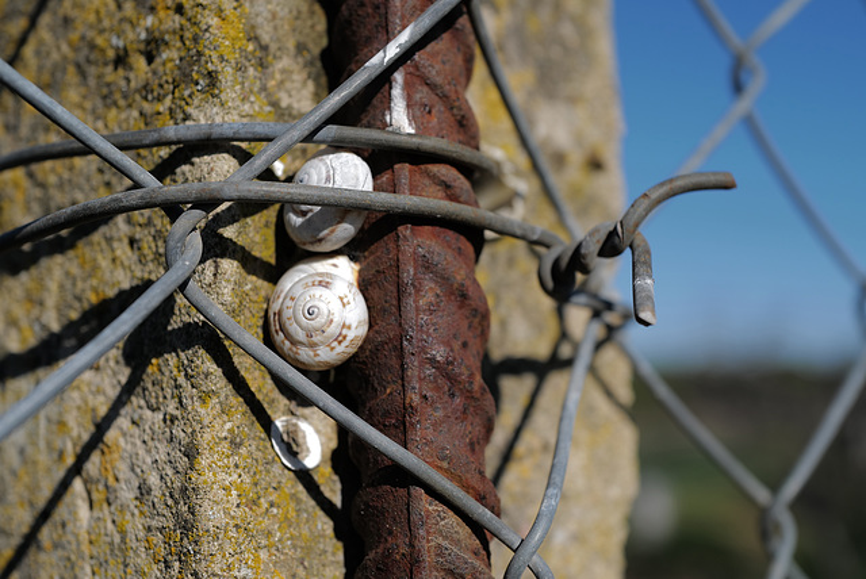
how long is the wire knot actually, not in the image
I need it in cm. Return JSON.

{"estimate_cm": 2.8}

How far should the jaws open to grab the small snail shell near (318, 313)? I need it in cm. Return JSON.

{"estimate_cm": 1.3}

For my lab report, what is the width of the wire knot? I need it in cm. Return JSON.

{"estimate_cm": 1.5}

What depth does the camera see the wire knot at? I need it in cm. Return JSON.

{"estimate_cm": 12.3}

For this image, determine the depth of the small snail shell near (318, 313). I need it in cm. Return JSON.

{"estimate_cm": 11.8}

